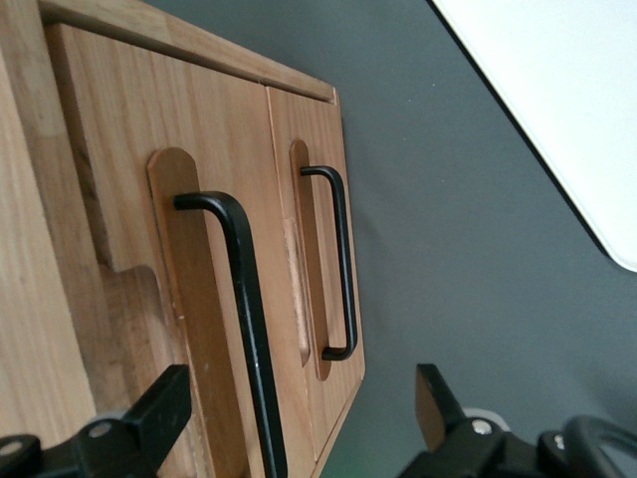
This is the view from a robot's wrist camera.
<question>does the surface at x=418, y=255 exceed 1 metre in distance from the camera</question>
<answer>No.</answer>
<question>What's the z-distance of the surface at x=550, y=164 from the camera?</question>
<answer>It's 0.353 metres away.</answer>
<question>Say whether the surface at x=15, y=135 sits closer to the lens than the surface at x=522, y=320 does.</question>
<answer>Yes.</answer>
